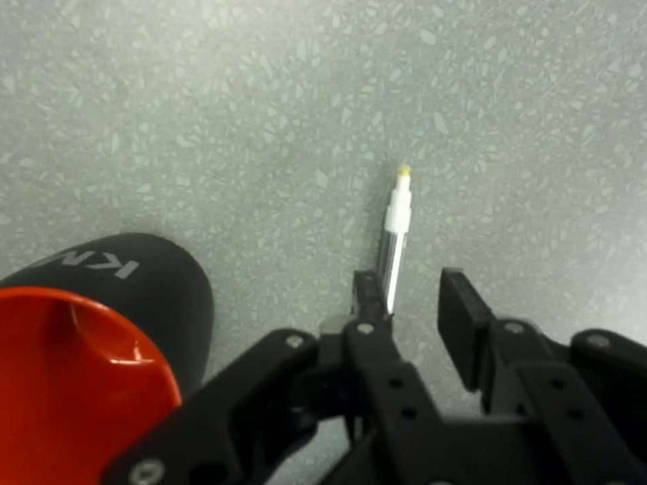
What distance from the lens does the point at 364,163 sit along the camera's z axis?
0.224 m

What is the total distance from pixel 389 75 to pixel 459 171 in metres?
0.053

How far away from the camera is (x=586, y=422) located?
0.087 meters

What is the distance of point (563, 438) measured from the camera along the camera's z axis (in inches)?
3.22

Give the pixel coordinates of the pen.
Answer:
(397, 226)

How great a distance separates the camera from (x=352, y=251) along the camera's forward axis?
23.7 cm

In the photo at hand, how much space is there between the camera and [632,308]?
24.3 centimetres

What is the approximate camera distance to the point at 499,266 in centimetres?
23.8

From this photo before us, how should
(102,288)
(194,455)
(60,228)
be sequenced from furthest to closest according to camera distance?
(60,228) → (102,288) → (194,455)

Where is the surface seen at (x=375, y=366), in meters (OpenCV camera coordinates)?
(0.011, 0.026, 0.104)

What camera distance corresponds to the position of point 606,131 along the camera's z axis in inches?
8.55

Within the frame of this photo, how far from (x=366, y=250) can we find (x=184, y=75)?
11.3cm

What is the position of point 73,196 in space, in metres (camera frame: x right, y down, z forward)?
(-0.117, -0.022, 0.231)

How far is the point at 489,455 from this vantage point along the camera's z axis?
8.7cm

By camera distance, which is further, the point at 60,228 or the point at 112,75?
the point at 60,228

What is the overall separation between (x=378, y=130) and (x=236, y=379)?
0.145 meters

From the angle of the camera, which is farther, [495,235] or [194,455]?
[495,235]

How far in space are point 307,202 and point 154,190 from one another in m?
0.071
